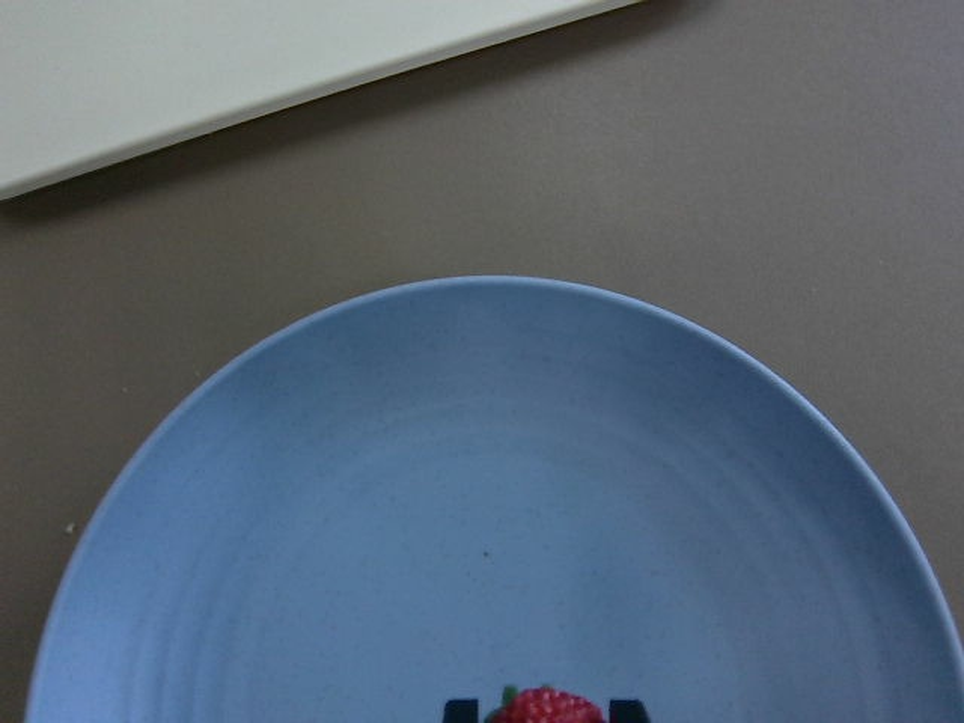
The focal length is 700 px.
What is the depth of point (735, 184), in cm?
22.4
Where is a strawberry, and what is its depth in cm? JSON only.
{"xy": [527, 701], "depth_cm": 18.1}
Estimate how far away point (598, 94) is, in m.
0.235
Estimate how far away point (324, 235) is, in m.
0.228
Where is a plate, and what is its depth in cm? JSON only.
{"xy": [457, 488], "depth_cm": 20.1}
